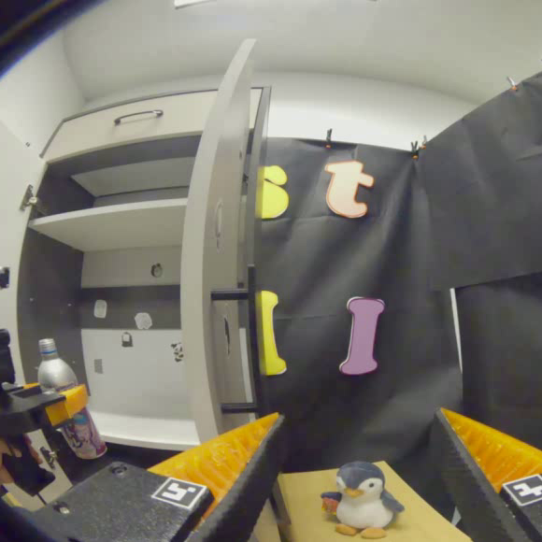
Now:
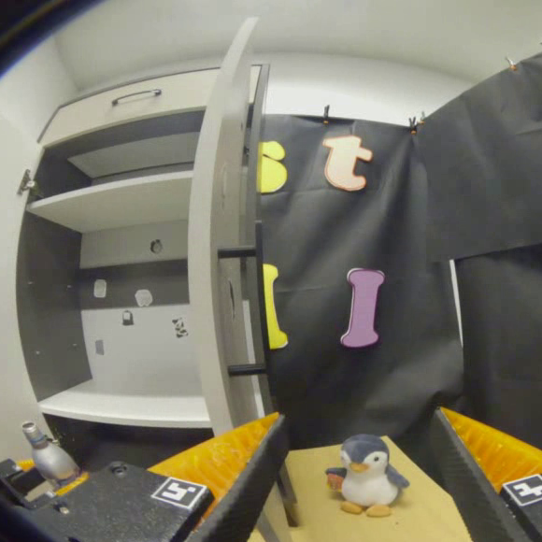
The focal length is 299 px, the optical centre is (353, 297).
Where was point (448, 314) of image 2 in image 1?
[447, 342]
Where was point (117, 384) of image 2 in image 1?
[113, 404]
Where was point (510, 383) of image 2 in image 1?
[509, 411]
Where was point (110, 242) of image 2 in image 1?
[111, 263]
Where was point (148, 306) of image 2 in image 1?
[147, 329]
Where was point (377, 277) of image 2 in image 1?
[377, 305]
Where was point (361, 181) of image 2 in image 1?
[362, 208]
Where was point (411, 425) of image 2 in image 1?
[409, 451]
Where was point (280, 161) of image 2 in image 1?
[282, 186]
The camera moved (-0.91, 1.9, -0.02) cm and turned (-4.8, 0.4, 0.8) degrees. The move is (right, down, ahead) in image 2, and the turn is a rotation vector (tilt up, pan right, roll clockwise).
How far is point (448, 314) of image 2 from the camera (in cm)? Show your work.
Match in image 1: (447, 342)
Lens distortion: too large to triangulate
Depth by eye ≈ 102.0 cm
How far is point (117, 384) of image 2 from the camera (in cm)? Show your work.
Match in image 1: (113, 404)
Lens distortion: too large to triangulate
Depth by eye ≈ 53.4 cm
